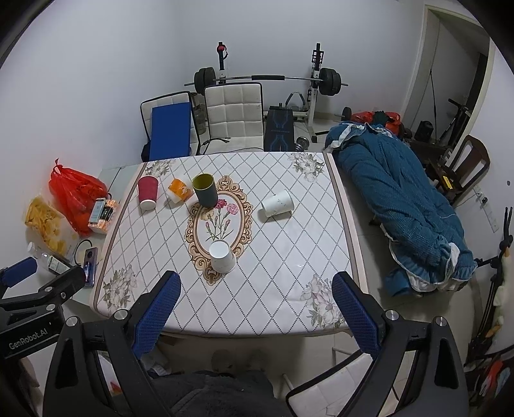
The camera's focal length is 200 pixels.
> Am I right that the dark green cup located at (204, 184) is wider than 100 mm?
No.
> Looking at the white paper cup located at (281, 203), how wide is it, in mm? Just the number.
58
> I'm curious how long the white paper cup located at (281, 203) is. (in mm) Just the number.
90
